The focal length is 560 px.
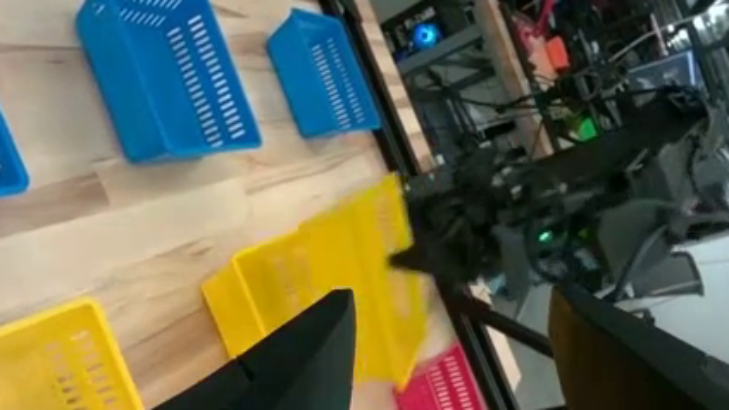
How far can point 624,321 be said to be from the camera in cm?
8.5

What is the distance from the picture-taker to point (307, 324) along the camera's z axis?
88mm

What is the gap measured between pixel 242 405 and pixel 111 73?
43.5 cm

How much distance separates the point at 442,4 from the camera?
2.651m

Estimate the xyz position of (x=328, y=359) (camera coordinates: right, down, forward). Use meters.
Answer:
(-0.005, 0.023, 0.082)

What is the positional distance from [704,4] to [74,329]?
4793 mm

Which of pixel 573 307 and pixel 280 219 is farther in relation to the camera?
pixel 280 219

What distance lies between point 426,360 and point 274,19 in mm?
468

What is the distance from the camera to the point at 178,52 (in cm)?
52.7

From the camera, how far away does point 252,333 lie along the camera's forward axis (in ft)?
1.474

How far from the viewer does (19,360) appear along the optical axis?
338 millimetres

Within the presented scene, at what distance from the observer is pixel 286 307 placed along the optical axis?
502 mm

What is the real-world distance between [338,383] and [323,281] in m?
0.412

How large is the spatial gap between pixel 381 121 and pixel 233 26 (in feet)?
0.911

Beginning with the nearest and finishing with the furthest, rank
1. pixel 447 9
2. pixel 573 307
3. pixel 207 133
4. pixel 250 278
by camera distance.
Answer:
1. pixel 573 307
2. pixel 250 278
3. pixel 207 133
4. pixel 447 9

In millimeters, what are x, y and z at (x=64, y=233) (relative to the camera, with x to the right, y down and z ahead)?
(-202, 20, 389)

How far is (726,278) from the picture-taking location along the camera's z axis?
170.79 inches

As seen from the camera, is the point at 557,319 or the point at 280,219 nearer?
the point at 557,319

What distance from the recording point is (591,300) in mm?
94

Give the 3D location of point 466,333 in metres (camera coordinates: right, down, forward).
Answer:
(0.159, 0.200, 0.856)

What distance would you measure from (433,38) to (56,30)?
2.292m

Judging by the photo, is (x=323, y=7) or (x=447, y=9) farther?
(x=447, y=9)

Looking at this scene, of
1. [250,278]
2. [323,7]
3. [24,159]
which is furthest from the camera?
[323,7]
